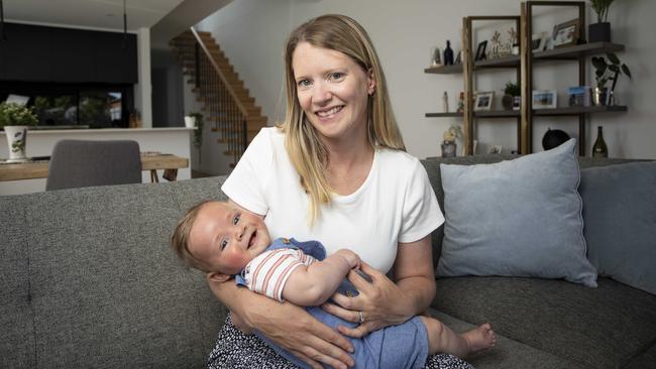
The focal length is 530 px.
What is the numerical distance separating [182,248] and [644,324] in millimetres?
1373

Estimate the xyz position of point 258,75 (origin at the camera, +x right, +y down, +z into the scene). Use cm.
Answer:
(-123, -195, 936)

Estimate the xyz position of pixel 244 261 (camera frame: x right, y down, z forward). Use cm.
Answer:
(-19, 17, 119)

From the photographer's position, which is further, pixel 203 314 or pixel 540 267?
pixel 540 267

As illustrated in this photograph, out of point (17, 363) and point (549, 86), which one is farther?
point (549, 86)

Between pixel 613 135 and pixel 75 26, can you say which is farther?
pixel 75 26

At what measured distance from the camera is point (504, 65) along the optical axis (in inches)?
192

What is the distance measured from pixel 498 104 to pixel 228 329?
4452mm

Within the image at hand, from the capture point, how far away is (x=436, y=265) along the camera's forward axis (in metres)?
2.07

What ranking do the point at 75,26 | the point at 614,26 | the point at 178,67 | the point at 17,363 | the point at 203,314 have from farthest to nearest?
the point at 178,67 > the point at 75,26 > the point at 614,26 > the point at 203,314 > the point at 17,363

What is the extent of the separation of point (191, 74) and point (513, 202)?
9579 mm

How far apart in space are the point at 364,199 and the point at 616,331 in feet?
2.79

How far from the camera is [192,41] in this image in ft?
34.8

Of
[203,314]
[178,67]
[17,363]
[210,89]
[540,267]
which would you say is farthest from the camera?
[178,67]

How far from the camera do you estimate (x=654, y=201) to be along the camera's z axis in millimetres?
1829

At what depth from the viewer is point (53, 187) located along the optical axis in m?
3.04

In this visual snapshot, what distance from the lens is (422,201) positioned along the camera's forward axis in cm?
139

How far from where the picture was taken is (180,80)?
12.7 metres

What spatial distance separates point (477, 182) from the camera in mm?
1975

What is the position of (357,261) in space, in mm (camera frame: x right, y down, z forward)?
(66, 170, 1160)

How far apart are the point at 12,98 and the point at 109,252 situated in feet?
25.7

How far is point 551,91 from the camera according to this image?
4.49 m

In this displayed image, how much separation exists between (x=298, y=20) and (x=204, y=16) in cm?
155
